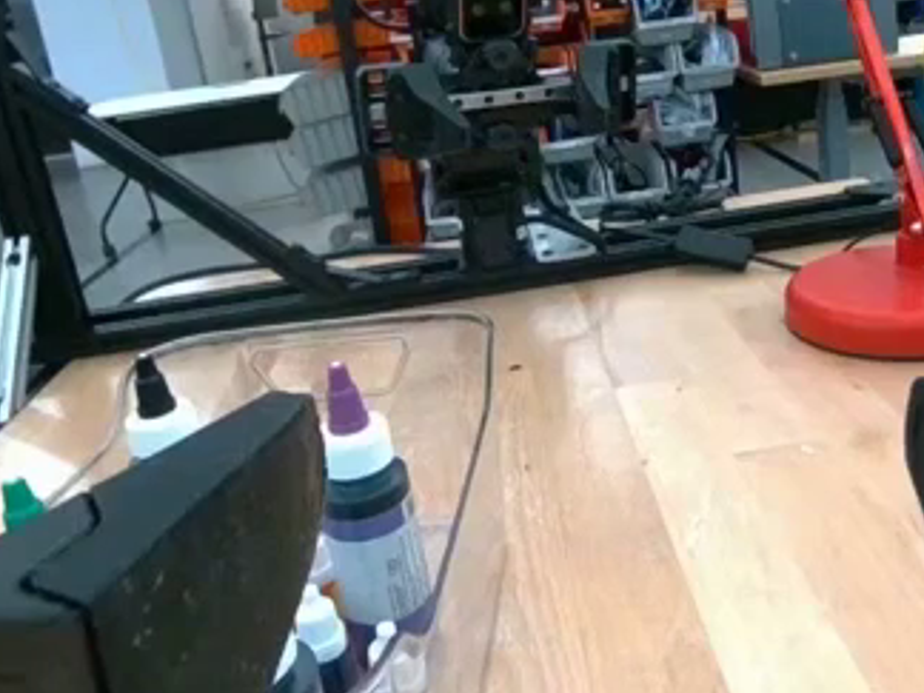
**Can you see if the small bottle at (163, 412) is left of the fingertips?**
yes

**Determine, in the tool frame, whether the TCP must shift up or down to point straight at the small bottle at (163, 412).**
down

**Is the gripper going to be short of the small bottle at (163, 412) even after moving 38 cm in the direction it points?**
no

